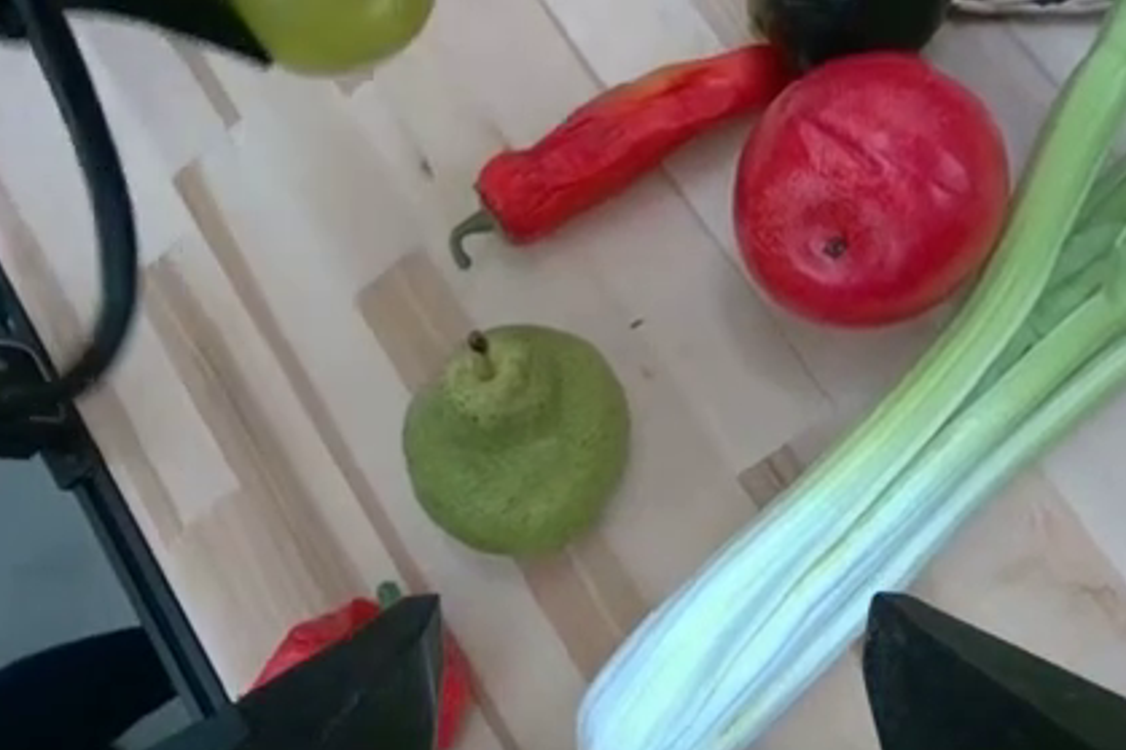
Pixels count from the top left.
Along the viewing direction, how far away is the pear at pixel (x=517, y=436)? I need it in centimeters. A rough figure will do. 27 centimeters
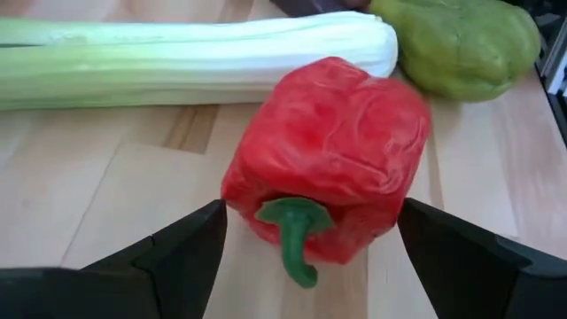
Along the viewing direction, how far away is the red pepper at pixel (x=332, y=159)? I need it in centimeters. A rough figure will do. 8 centimeters
